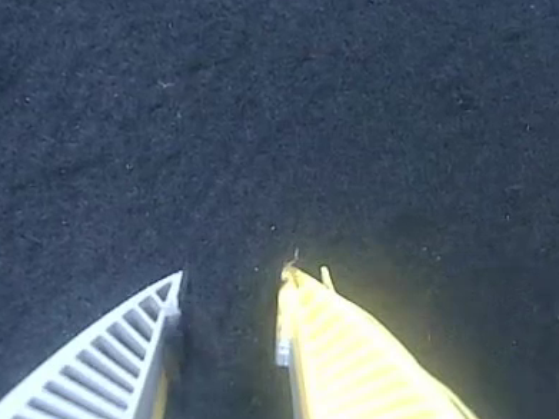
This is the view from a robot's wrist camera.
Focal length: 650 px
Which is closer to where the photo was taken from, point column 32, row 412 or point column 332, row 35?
Point column 32, row 412
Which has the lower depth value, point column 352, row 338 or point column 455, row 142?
Point column 352, row 338
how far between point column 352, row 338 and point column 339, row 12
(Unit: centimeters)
14.5 cm
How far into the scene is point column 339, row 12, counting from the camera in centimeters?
22.5 cm
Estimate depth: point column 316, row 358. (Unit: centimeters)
11.0 cm
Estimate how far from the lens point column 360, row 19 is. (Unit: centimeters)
22.6 cm
